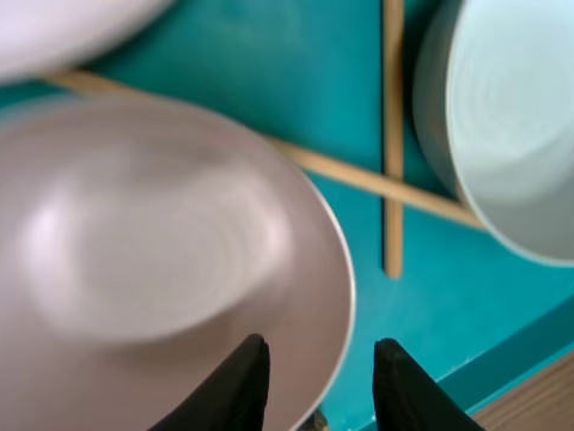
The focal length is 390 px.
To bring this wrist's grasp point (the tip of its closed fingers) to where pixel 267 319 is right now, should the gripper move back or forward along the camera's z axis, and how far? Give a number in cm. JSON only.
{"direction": "forward", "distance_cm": 5.4}

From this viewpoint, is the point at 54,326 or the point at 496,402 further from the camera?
the point at 496,402

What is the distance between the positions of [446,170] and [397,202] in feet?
0.108

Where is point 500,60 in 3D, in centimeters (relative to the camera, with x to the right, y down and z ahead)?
(8.5, -6.1, 14.6)

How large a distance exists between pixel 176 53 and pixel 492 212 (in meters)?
0.133

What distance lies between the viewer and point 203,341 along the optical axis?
15.3 centimetres

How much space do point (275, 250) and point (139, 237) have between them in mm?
49

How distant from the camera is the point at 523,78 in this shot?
150 mm

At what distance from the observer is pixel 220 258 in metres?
0.149

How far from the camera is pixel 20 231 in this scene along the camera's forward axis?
5.22 inches

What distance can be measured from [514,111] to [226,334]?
0.148m

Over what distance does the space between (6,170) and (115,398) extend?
0.084 metres

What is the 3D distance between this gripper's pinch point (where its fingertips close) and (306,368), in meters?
0.042

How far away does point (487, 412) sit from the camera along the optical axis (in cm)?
20.6

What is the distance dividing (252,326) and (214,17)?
4.38 inches

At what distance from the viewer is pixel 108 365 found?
5.78 inches

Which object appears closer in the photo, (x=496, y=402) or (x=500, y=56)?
(x=500, y=56)

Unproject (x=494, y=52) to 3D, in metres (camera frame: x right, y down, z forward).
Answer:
(0.081, -0.064, 0.144)

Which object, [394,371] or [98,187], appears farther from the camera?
[98,187]

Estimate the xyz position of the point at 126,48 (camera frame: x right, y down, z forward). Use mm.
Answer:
(-53, -55, 133)

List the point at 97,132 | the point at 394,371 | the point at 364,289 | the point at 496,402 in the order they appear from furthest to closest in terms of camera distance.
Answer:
the point at 496,402 > the point at 364,289 > the point at 97,132 > the point at 394,371

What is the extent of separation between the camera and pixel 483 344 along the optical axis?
0.190m

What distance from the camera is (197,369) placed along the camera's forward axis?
0.150m

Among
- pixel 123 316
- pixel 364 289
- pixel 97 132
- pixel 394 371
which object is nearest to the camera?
pixel 394 371

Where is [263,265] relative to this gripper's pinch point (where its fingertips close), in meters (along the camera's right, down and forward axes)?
(-0.017, -0.015, 0.055)

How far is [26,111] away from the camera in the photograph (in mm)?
136

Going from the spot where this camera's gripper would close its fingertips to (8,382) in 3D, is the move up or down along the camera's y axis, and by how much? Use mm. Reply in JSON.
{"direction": "down", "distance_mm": 18}
